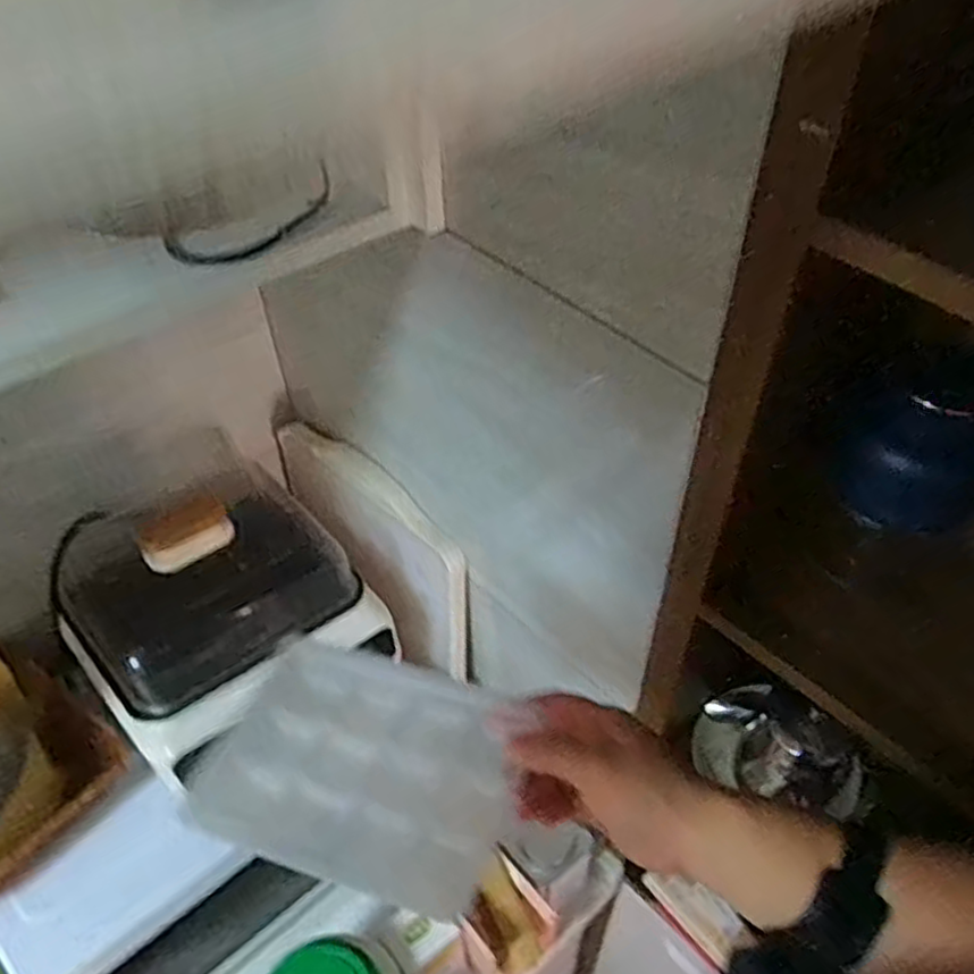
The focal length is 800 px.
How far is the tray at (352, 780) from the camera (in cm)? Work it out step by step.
Endpoints: (232, 723), (521, 824)
Physical size ≈ 17.8 cm
Size in pixels = √((521 − 232)² + (824 − 723)²) = 306 px
Depth = focal length × physical size / size in pixels = 800 × 17.8 / 306 = 46.5 cm
